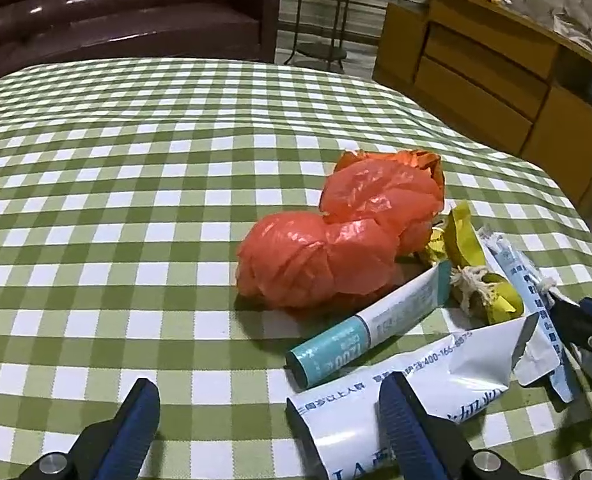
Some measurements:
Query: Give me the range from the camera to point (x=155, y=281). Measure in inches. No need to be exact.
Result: Maybe 7 inches.
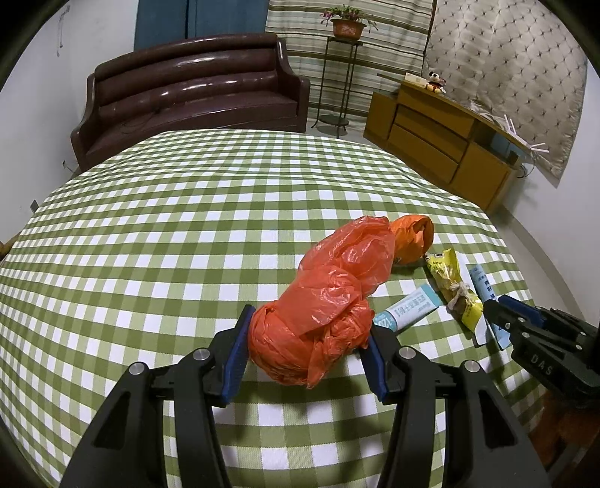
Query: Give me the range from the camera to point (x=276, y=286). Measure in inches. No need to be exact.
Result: Maybe 7 inches.
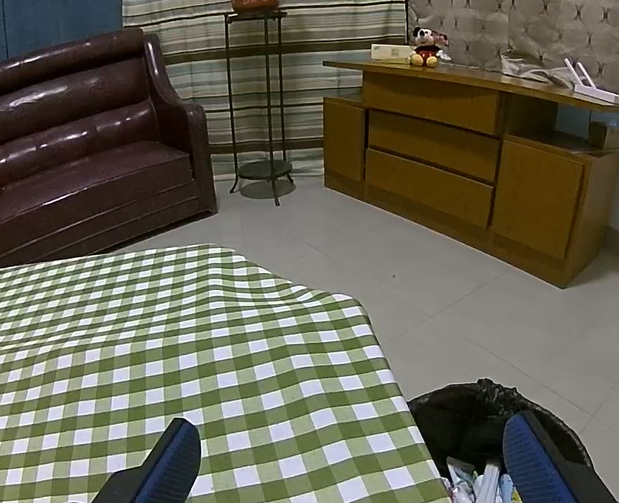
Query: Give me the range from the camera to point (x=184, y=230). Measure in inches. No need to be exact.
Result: Maybe 76 inches.
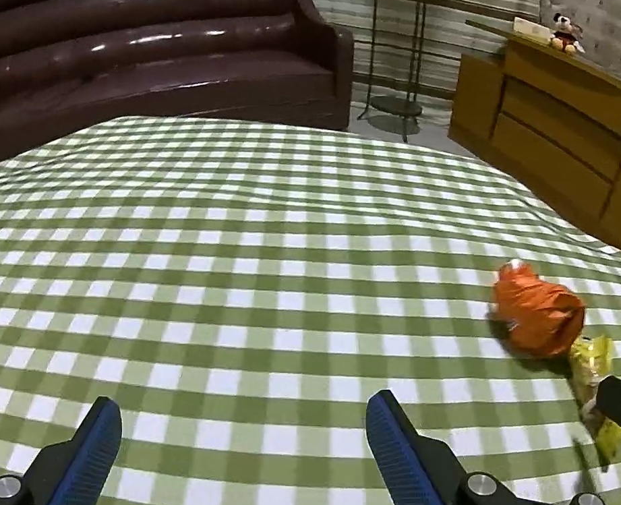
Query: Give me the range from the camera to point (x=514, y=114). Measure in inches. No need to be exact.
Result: Maybe 65 inches.
